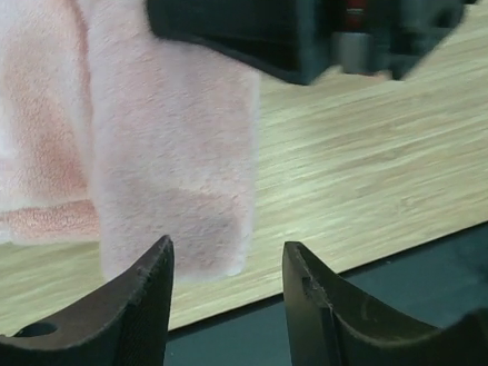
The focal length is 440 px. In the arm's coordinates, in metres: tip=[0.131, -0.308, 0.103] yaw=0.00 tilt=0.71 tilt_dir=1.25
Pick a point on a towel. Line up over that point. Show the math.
Towel: pixel (47, 124)
Spot straight below the gripper: (207, 221)
Gap right in the image ~ -0.068 m
Gap up in the image ~ 0.039 m
Image right, in the arm's axes = (cos(yaw), sin(yaw)) = (cos(0.00), sin(0.00)) = (1.000, 0.000)
Image up, in the arm's axes = (-sin(yaw), cos(yaw)) = (0.000, 1.000)
Move = gap right * image right + gap up * image up = -0.068 * (1.000, 0.000) + 0.039 * (0.000, 1.000) = (-0.068, 0.039) m
Target = tip + move = (0.131, -0.308) + (-0.068, 0.039) = (0.063, -0.269) m
Length of the move = sqrt((-0.068)**2 + 0.039**2) = 0.078 m
Lined up already (within 0.02 m)? 0.078 >= 0.02, so no
